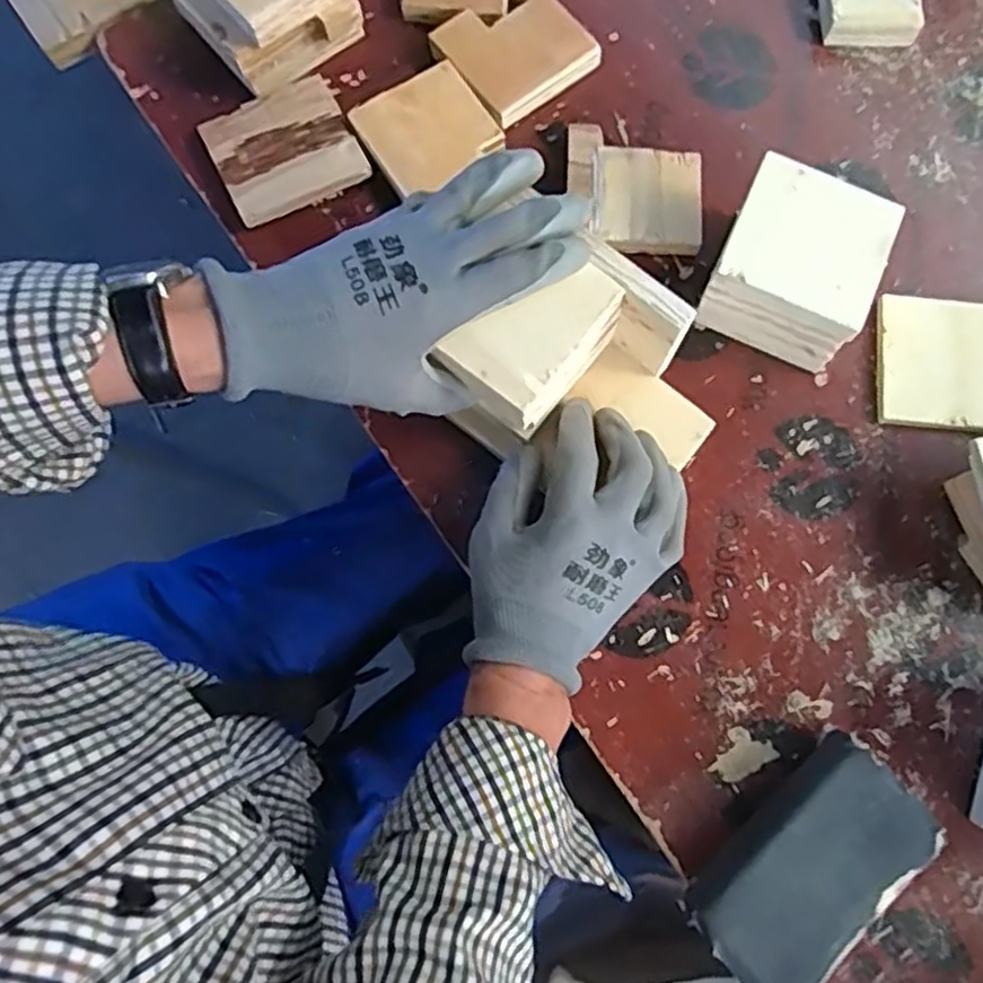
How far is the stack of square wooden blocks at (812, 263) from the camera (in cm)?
49.2
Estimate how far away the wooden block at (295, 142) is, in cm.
52.1
